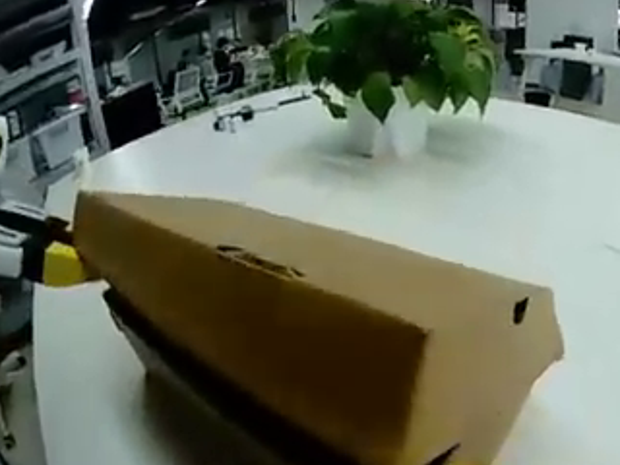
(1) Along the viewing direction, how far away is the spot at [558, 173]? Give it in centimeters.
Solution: It's roughly 53.9 centimeters from the lens.
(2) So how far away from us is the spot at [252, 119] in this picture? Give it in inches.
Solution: 50.2 inches or so.
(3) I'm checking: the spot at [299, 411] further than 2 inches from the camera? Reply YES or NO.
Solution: YES
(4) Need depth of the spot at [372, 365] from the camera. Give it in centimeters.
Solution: About 9.5 centimeters.
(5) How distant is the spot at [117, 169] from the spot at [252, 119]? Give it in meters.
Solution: Approximately 0.454 meters.
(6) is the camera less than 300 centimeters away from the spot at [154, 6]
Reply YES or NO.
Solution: NO
